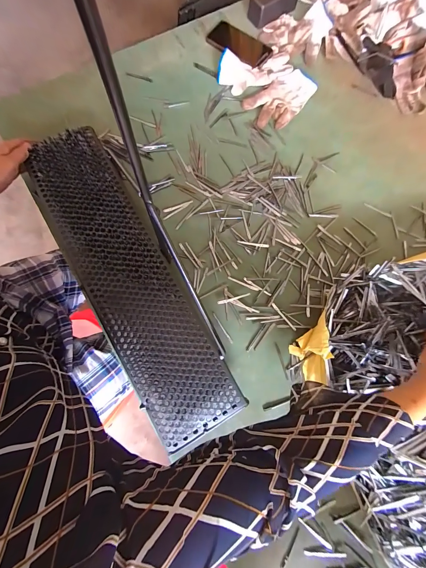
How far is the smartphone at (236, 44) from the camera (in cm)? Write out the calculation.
Edges: (211, 30), (265, 60)
True size parallel to the image plane ≈ 15.4 cm
Size in pixels = √((265 − 211)² + (60 − 30)²) = 62 px
Focal length ≈ 240 px
Distance from the camera = focal length × true size ÷ size in pixels = 240 × 15.4 ÷ 62 = 59.6 cm
